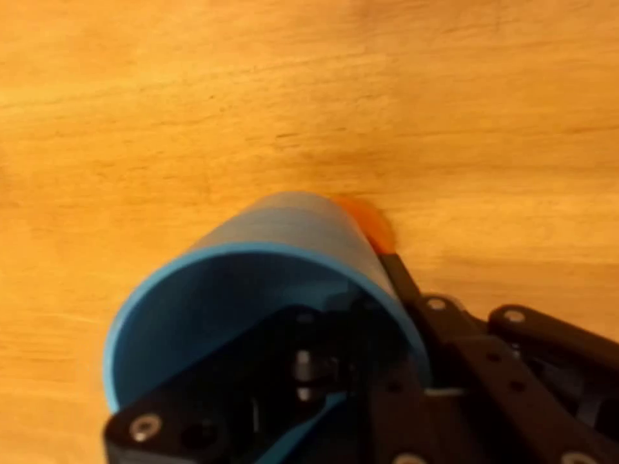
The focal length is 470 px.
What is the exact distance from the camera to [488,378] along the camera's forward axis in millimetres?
92

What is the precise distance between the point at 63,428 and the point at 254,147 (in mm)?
284

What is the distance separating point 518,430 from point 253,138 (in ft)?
0.728

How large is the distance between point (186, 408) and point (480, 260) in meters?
0.208

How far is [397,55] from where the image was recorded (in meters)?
0.241

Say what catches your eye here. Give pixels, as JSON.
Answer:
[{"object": "blue cup", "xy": [295, 223]}, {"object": "orange cup", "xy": [370, 223]}]

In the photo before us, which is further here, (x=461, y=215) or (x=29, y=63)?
(x=29, y=63)

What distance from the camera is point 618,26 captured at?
0.217 m

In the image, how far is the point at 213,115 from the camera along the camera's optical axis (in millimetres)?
273

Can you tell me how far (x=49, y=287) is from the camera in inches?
13.31

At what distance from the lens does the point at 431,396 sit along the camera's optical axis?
9.6 cm

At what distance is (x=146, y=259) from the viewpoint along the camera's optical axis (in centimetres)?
31.1

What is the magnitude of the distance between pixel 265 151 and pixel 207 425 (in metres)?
0.203

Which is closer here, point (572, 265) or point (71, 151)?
point (572, 265)

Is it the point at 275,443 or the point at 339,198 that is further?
the point at 339,198

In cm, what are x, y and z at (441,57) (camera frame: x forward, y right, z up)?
(23.7, 6.5, 8.6)

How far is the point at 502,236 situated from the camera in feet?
0.832

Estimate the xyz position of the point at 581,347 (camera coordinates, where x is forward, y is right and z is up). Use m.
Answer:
(0.109, 0.062, -0.026)
